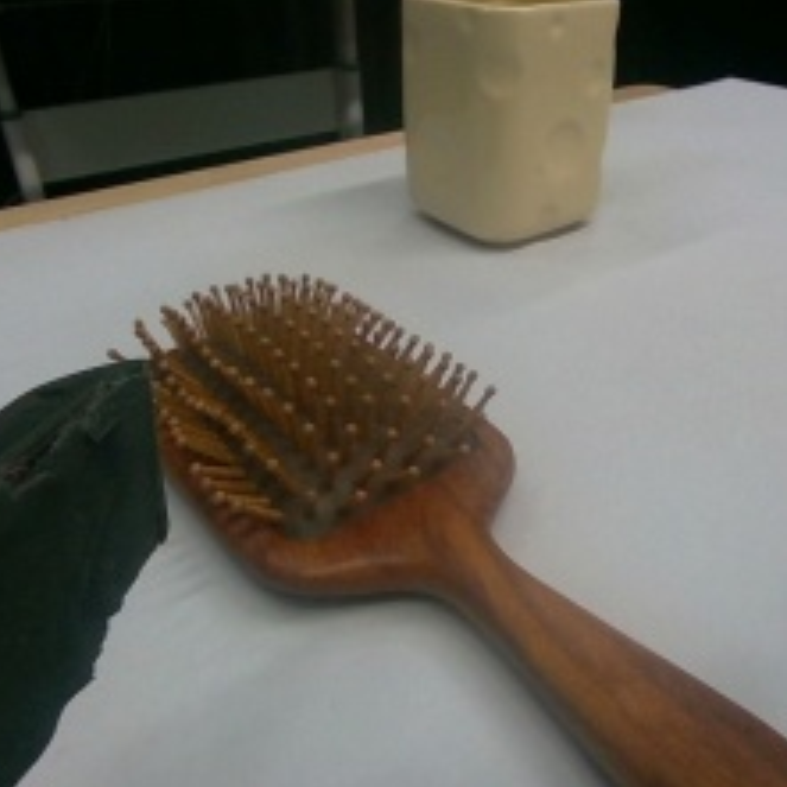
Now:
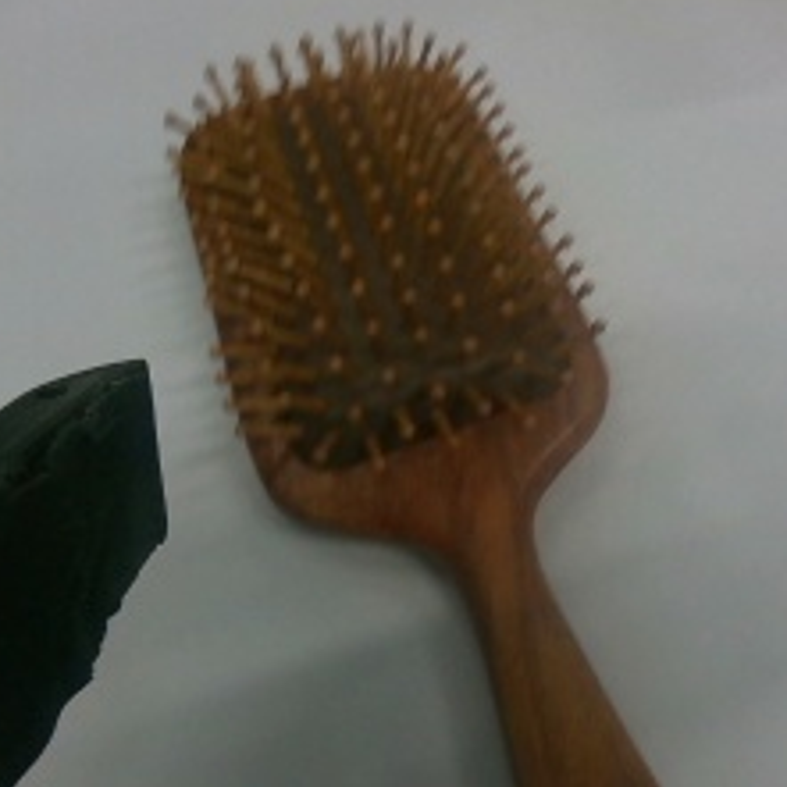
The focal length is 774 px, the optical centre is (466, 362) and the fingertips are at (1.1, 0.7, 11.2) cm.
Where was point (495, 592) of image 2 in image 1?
[484, 578]
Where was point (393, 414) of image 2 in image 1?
[351, 481]
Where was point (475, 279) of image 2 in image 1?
[377, 389]
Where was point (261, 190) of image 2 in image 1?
[178, 384]
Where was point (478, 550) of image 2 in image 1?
[457, 554]
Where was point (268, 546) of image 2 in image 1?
[262, 636]
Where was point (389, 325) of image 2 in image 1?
[322, 424]
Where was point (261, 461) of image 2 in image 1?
[249, 552]
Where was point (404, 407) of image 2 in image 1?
[356, 482]
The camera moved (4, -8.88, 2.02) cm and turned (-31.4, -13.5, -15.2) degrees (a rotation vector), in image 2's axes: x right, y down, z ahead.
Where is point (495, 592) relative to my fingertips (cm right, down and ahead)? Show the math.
Match in image 1: (484, 578)
Lens distortion: small
Corrected for the turn = (484, 578) rotated by (31.4, 13.5, 15.2) degrees = (672, 169)
Shift in y = 169 - 592 = -423 px
Pixels from centre = 169 - 362 = -193 px
Depth = (focal length * move down - pixels from centre * move ahead) / shift = (774 * (-8.88) - (-193) * 2.02) / (-423) = (-6873.12 - (-389.86)) / (-423) = -6483.26 / (-423) = 15.3 cm
Right of the camera = (x - centre x) * depth / focal length = (495 - 466) * 15.3 / 774 = 0.6 cm
Down from the camera = (y - centre y) * depth / focal length = (592 - 362) * 15.3 / 774 = 4.5 cm
Offset = (right, down, depth) - fingertips = (0.6, 4.5, 15.3) - (1.1, 0.7, 11.2) = (-0.5, 3.8, 4.1) cm
Would the fingertips close on that exact spot? no
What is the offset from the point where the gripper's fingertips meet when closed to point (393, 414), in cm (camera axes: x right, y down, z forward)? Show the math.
Match in image 1: (351, 481)
Lens distortion: small
Corrected for the turn = (351, 481) rotated by (31.4, 13.5, 15.2) degrees = (567, 31)
Shift in y = 31 - 414 = -383 px
Pixels from centre = 31 - 362 = -331 px
Depth = (focal length * move down - pixels from centre * move ahead) / shift = (774 * (-8.88) - (-331) * 2.02) / (-383) = (-6873.12 - (-668.62)) / (-383) = -6204.5 / (-383) = 16.2 cm
Right of the camera = (x - centre x) * depth / focal length = (393 - 466) * 16.2 / 774 = -1.5 cm
Down from the camera = (y - centre y) * depth / focal length = (414 - 362) * 16.2 / 774 = 1.1 cm
Offset = (right, down, depth) - fingertips = (-1.5, 1.1, 16.2) - (1.1, 0.7, 11.2) = (-2.6, 0.4, 5.0) cm
Would the fingertips close on that exact spot? no
